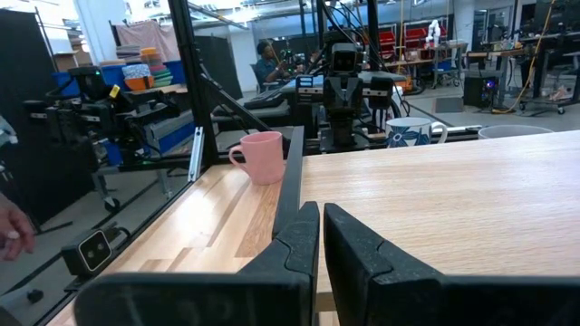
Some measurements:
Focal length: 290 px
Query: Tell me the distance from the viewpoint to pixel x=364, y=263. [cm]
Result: 6.2 centimetres
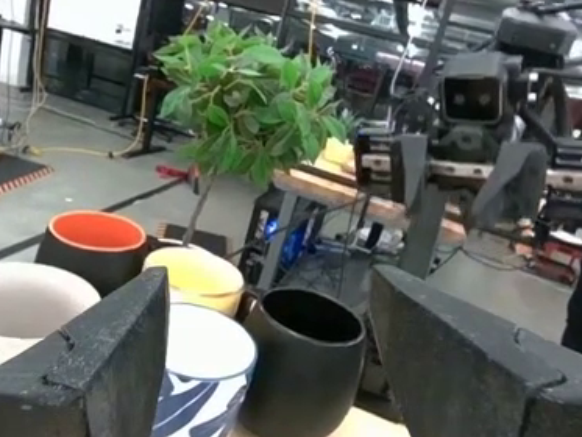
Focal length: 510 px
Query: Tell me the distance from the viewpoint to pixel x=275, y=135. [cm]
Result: 59.7 centimetres
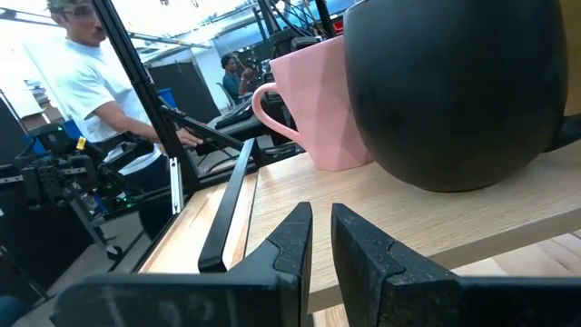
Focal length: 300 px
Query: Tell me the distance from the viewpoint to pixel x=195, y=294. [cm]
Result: 3.5 centimetres
